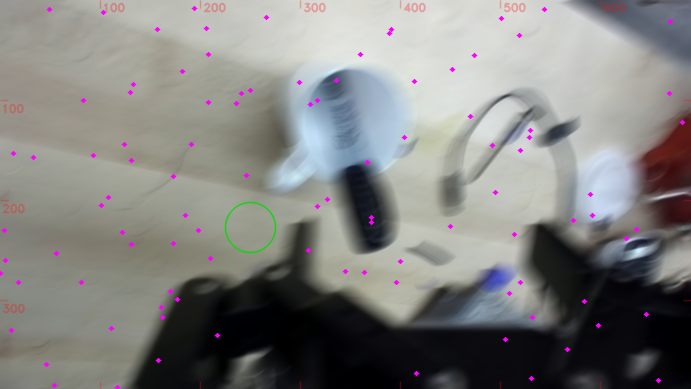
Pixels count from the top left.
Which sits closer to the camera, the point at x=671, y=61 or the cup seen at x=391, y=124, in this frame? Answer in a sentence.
Looking at the point at x=671, y=61 and the cup seen at x=391, y=124, what sits nearer the lens is the cup seen at x=391, y=124.
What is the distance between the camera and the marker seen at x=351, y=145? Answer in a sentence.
The camera is separated from the marker seen at x=351, y=145 by 24.2 cm.
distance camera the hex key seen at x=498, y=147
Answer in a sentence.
The hex key seen at x=498, y=147 is at a depth of 37.8 cm.
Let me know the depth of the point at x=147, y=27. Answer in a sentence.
By my estimate, the point at x=147, y=27 is 25.8 cm from the camera.
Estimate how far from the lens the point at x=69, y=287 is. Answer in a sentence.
The distance from the camera to the point at x=69, y=287 comes out to 31.0 cm.
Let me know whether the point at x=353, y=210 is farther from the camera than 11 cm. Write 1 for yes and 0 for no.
1
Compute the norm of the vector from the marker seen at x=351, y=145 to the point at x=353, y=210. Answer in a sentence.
Going straight from the marker seen at x=351, y=145 to the point at x=353, y=210 covers 4.2 cm.
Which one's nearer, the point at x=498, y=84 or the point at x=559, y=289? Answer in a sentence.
In the comparison between the point at x=498, y=84 and the point at x=559, y=289, the closer to the camera is the point at x=559, y=289.
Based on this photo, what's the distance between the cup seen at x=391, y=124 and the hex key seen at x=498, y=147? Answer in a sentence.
The segment joining the cup seen at x=391, y=124 and the hex key seen at x=498, y=147 has a length of 16.5 cm.
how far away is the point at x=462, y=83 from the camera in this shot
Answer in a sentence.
The range from the camera to the point at x=462, y=83 is 34.1 cm.
